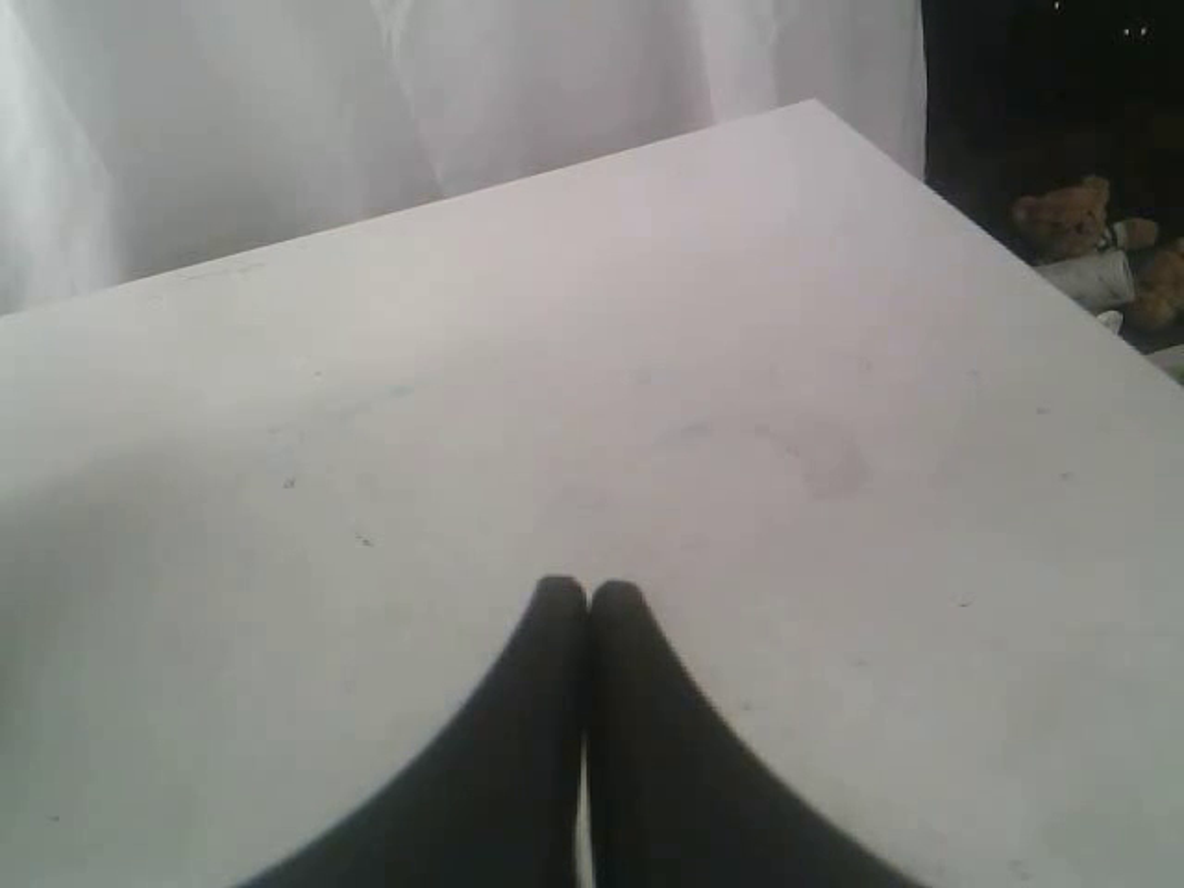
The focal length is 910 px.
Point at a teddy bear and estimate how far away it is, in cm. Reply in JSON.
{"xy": [1062, 222], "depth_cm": 144.8}
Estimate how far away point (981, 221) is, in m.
1.586
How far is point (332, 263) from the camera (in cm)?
64.0
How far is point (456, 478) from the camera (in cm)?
42.0
